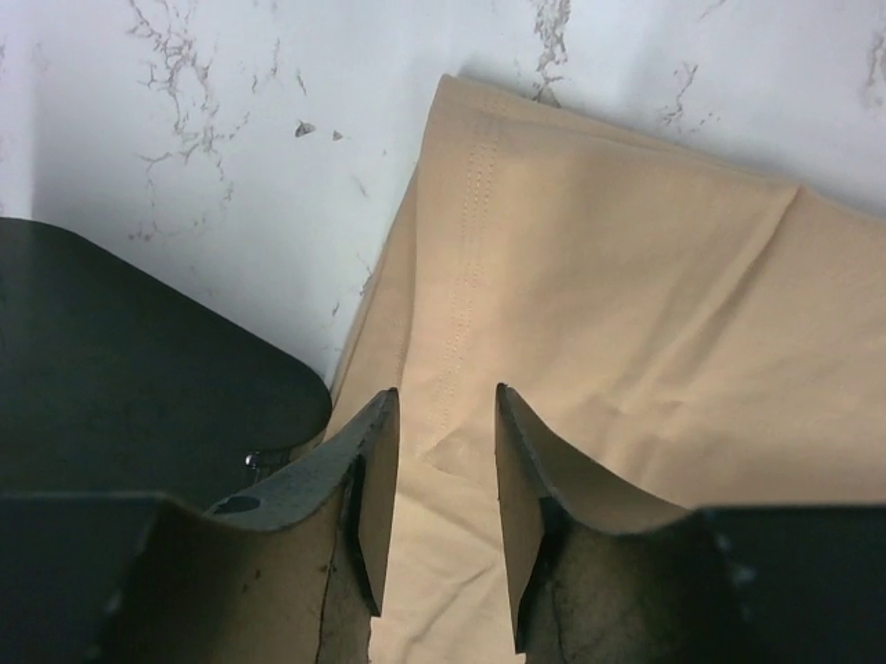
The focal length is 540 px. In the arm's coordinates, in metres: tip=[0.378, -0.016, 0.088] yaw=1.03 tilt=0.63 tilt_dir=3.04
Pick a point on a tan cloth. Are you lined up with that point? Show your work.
Tan cloth: pixel (681, 307)
Going straight down, the gripper lands at: (503, 325)
Gap right in the image: about 0.064 m
Gap up in the image: about 0.013 m
Image right, in the arm's axes = (cos(yaw), sin(yaw)) = (cos(1.03), sin(1.03)) = (0.515, 0.857)
Image up, in the arm's axes = (-sin(yaw), cos(yaw)) = (-0.857, 0.515)
Move = gap right * image right + gap up * image up = 0.064 * (0.515, 0.857) + 0.013 * (-0.857, 0.515) = (0.022, 0.062) m
Target = tip + move = (0.378, -0.016) + (0.022, 0.062) = (0.400, 0.046) m
Length of the move = sqrt(0.022^2 + 0.062^2) = 0.066 m
Lined up (within 0.02 m)? 0.066 >= 0.02, so no
